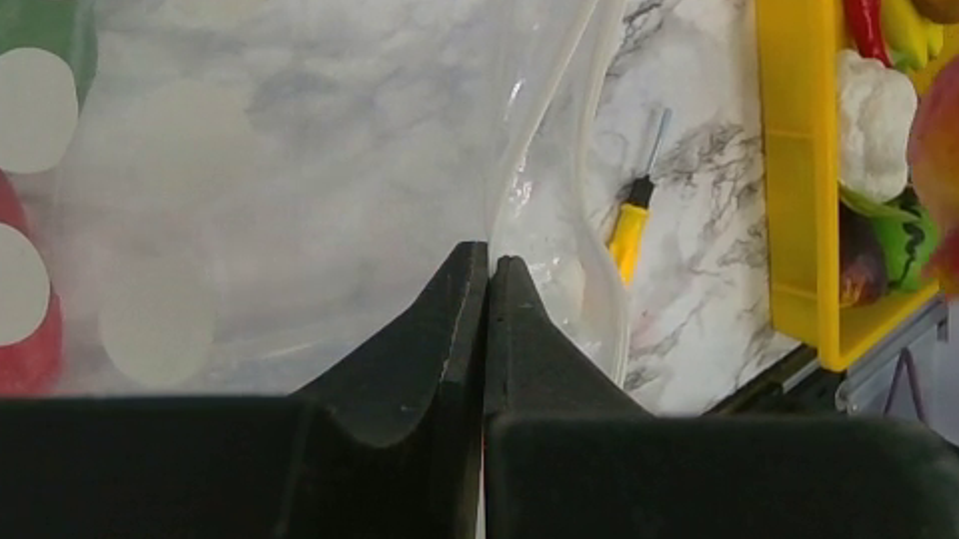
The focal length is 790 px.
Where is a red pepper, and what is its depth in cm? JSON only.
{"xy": [862, 30], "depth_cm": 62.5}
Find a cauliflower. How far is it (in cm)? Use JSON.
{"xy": [876, 94], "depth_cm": 53.9}
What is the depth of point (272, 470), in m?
0.033
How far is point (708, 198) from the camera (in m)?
0.556
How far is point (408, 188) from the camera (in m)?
0.395
